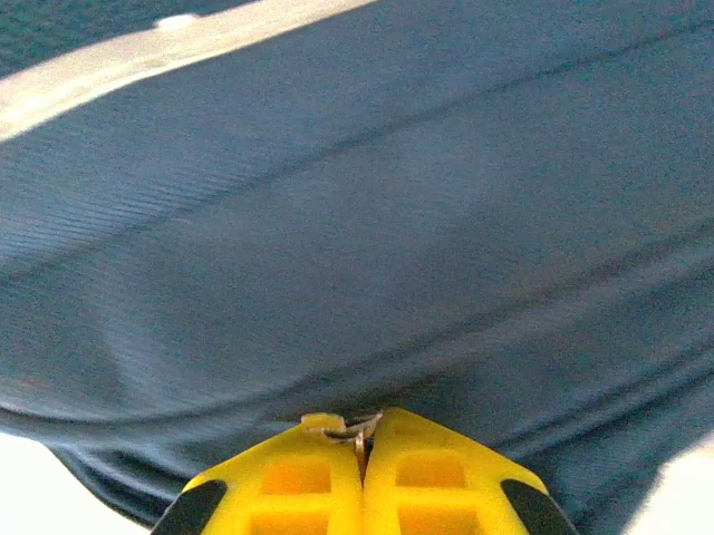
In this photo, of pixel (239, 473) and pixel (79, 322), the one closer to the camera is pixel (239, 473).
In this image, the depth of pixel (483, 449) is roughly 2.8 inches.
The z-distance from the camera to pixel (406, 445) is 2.9 inches.
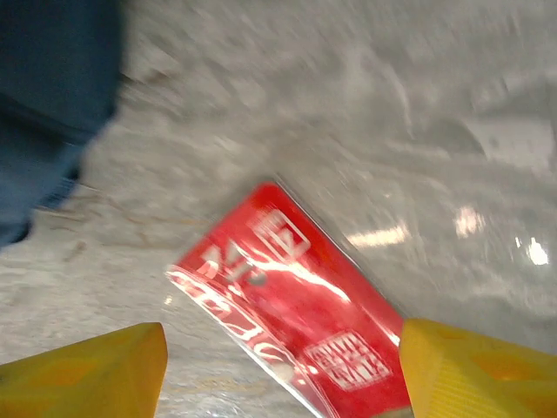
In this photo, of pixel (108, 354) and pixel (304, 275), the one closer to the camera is pixel (108, 354).
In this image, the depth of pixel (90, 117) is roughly 5.9 inches.
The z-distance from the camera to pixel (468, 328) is 6.7 inches.
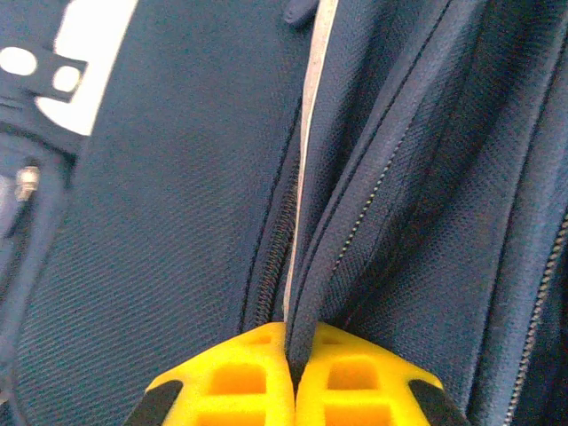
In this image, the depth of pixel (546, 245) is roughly 2.8 inches.
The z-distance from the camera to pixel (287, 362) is 2.7 inches.
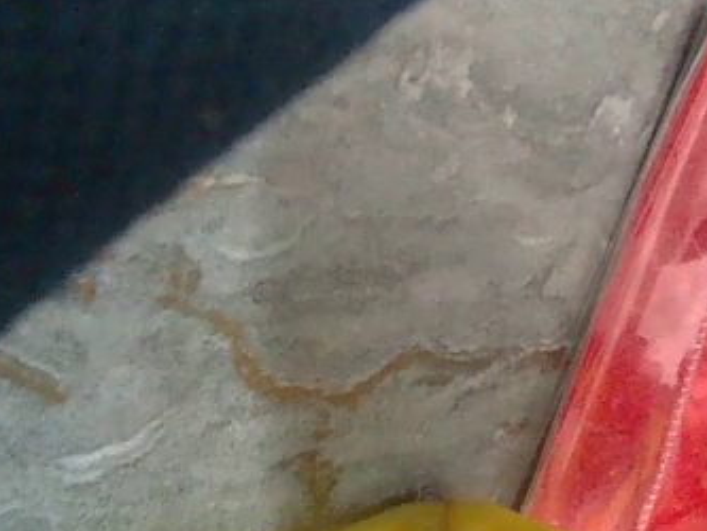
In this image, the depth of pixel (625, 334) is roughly 3.7 inches.
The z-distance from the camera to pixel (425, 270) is 3.2 inches.
